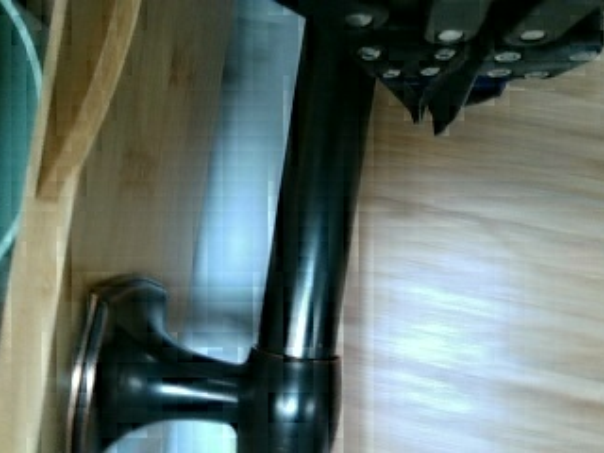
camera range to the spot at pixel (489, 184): 22 centimeters
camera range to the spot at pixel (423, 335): 21 centimeters
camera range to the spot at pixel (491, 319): 21 centimeters
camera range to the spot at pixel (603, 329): 21 centimeters
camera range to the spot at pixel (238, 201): 22 centimeters
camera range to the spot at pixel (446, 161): 22 centimeters
